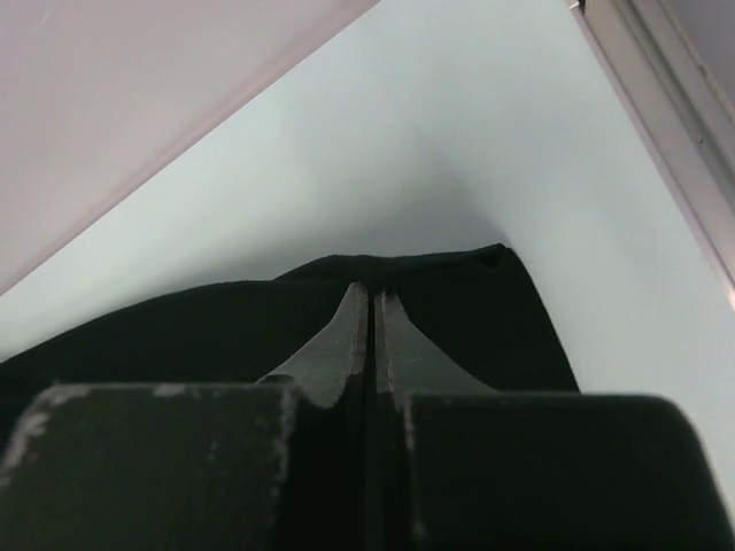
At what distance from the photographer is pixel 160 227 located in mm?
342

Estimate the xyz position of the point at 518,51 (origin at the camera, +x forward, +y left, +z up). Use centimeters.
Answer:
(26.2, -8.6, 13.4)

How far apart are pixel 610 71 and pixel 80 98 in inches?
10.97

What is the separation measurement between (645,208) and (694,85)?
5.9 centimetres

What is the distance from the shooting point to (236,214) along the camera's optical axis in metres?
0.335

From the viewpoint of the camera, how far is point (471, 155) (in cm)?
27.1

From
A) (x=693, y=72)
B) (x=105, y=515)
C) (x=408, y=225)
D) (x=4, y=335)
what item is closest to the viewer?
(x=105, y=515)

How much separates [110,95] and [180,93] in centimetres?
3.6

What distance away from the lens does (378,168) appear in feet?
0.966

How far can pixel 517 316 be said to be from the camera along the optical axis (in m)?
0.226

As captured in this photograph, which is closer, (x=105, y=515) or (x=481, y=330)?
(x=105, y=515)

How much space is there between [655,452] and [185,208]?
0.350 m

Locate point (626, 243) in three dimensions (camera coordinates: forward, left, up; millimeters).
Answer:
(233, -133, 18)

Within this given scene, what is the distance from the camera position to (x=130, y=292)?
1.233 ft

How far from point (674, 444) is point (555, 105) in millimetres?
262

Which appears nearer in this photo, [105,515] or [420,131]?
[105,515]

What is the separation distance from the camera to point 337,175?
0.305 metres

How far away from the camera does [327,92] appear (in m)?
0.292

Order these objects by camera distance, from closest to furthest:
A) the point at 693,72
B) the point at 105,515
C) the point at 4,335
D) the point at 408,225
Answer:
the point at 105,515, the point at 693,72, the point at 408,225, the point at 4,335

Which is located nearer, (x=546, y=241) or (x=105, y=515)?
(x=105, y=515)

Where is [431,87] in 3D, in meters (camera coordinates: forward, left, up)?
(0.285, -0.037, 0.122)

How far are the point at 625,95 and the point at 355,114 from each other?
161 millimetres

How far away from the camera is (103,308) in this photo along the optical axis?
387 millimetres
